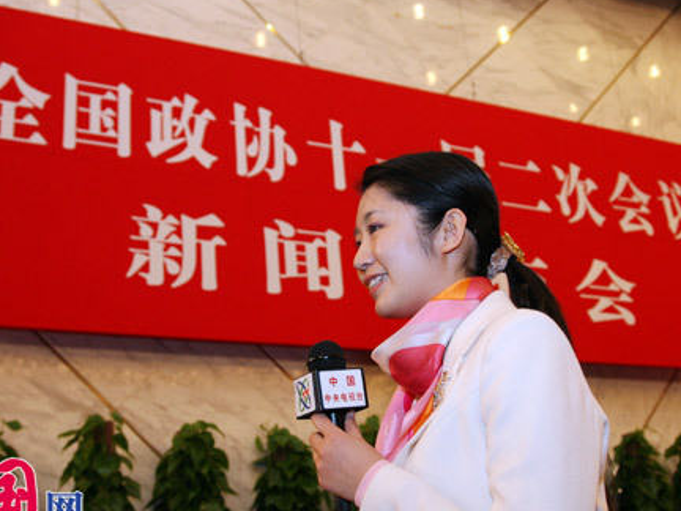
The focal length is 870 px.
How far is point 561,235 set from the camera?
4.18 meters

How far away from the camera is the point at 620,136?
15.4ft

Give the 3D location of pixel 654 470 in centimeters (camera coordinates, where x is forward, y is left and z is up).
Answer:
(378, -138, -95)

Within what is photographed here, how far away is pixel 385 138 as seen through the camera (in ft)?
13.2

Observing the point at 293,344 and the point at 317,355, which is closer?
the point at 317,355

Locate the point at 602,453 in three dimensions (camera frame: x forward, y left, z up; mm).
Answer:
(1206, -368, -277)

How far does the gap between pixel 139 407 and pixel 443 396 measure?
7.16ft

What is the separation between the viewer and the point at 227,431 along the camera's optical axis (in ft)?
10.9

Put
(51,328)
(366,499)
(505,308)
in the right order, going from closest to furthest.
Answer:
(366,499) < (505,308) < (51,328)

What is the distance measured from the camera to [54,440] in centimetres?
305

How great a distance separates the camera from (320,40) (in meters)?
4.26

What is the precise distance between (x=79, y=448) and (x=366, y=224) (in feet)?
5.63

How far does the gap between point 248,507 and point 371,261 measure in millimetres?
2002

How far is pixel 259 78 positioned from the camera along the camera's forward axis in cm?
384

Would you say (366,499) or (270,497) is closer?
(366,499)

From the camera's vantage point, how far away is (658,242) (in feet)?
14.7

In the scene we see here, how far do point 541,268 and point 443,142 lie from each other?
750 mm

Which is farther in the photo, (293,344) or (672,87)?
(672,87)

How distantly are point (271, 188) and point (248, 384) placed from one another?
81 cm

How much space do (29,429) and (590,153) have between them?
304 cm

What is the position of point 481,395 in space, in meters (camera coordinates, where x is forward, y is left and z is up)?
(1.18, -0.19, -0.19)

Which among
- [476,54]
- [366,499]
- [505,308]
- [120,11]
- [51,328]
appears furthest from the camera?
[476,54]

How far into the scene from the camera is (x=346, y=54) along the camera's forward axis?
14.1 feet
